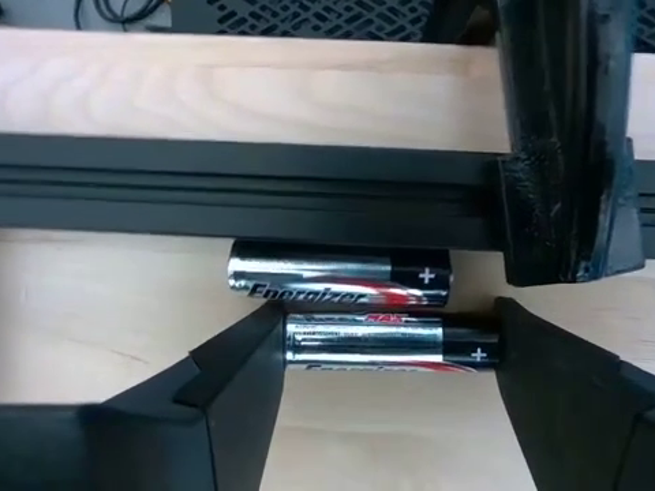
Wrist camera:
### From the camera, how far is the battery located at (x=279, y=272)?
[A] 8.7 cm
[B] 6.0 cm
[A]

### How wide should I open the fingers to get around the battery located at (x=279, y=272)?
1.1 cm

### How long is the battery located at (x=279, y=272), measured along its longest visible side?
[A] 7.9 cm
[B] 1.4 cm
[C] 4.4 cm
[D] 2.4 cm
[C]

